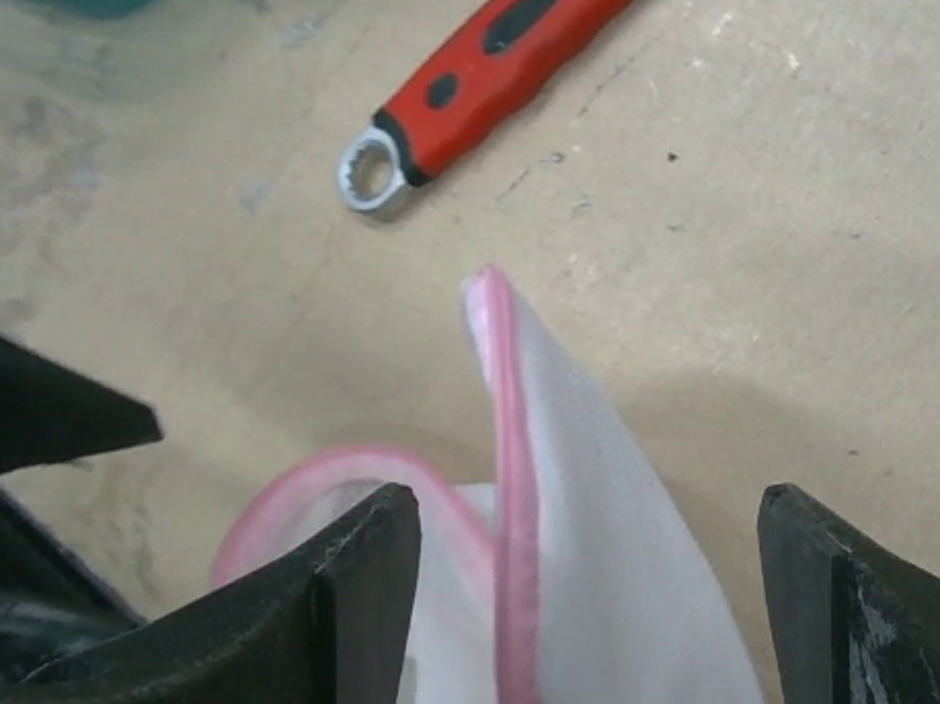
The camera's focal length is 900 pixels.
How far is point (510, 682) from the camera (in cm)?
15.1
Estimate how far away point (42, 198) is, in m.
0.42
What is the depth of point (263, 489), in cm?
33.7
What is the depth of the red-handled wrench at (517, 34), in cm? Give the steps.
Actual size ≈ 3.4 cm
Edge pixels: (486, 2), (554, 73)
Size in the image = √((554 - 486)² + (73 - 2)²) = 98 px
Distance = focal length × actual size / size in the image = 900 × 3.4 / 98 = 31.2 cm
